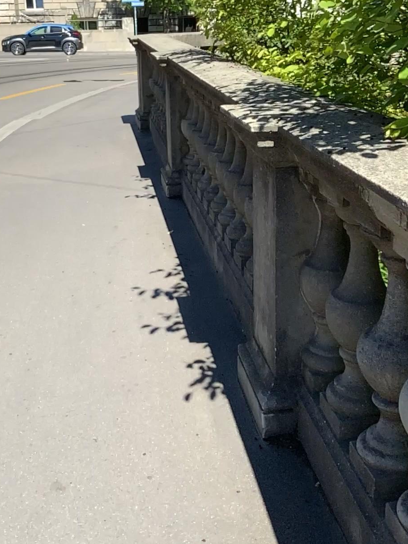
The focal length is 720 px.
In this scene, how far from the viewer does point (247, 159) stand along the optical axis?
8.74 ft

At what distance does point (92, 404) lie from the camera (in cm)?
267

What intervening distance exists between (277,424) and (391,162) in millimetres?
1144

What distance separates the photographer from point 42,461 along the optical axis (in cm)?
234

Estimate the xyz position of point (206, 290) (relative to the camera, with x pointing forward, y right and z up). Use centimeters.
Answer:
(374, 1, -9)

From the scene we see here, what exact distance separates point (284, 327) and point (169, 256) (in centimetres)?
193

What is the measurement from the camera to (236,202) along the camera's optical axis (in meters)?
3.33

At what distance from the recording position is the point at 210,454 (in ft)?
7.75

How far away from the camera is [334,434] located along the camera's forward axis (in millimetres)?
2099

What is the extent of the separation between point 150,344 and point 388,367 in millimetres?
1561

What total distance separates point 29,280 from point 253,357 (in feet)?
5.61

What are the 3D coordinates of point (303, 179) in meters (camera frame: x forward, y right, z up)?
(2.22, 0.31, 0.29)

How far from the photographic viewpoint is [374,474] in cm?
185

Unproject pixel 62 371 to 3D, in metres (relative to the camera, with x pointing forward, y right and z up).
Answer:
(2.92, -0.57, -0.40)

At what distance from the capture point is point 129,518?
2.09 meters

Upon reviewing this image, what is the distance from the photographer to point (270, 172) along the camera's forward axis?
7.60 feet
